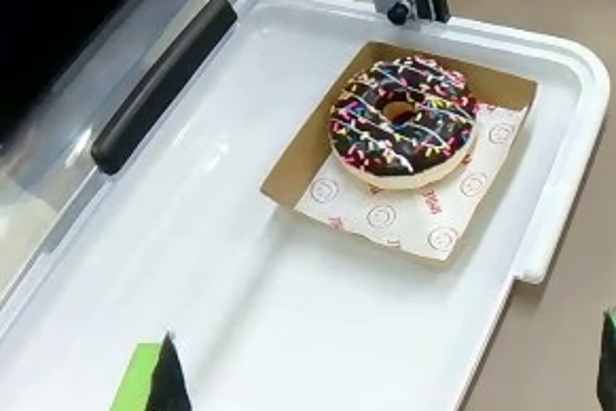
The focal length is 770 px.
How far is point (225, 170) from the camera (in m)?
0.52
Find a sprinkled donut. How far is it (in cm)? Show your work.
Position in the image: (401, 130)
Endpoints: (331, 121), (475, 121)
Apparent size = 475 - 331 = 144 px
True size ≈ 9.1 cm
Depth = focal length · true size / apparent size = 770 · 9.1 / 144 = 48.7 cm
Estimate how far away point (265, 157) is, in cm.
51.8
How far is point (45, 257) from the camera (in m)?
0.28
